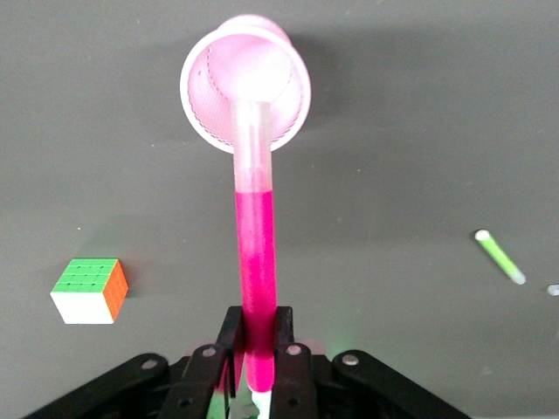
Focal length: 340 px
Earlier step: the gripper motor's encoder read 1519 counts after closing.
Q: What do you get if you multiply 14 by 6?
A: It's 84.
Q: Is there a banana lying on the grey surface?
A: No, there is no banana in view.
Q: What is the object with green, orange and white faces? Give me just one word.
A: Cube
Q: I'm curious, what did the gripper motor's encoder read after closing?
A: It read 1519 counts.
Q: Find the distance between the pink cup at pixel <206, 105> and the pink marker at pixel <256, 262>.
A: approximately 18.0 centimeters
Q: Tell me the distance from the viewpoint to the pink cup at pixel <206, 105>.
A: approximately 27.6 centimeters
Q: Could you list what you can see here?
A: I can see a pink cup, a pink stick-like object held in a black gripper, a puzzle cube, a green stick-like object with pale ends, and part of a white object at the right edge, all on or above a grey surface.
Q: Give me the direct distance from the surface at <310, 117> to the surface at <217, 243>.
A: approximately 20.0 centimeters
Q: Has the pink marker at pixel <256, 262> got more than 31 centimeters of space between it and the camera?
A: no
